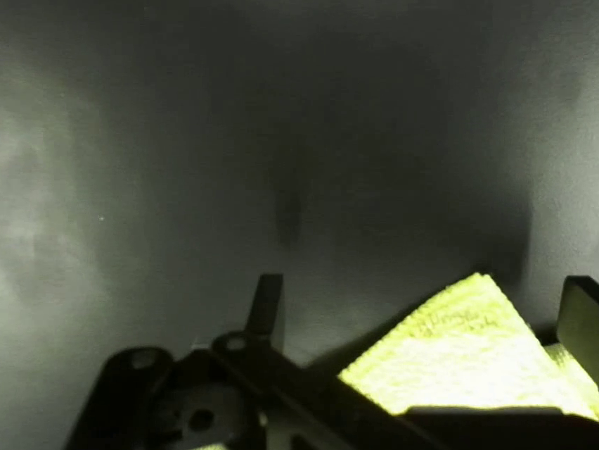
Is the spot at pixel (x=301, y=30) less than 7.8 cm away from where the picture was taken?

no

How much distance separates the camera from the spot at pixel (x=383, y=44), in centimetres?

~16.3 cm

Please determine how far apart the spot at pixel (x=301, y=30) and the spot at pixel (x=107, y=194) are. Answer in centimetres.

~8.9 cm

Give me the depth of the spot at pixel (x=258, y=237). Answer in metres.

~0.187 m

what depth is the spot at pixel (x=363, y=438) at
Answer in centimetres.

~8.0 cm

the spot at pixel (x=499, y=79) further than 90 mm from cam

yes

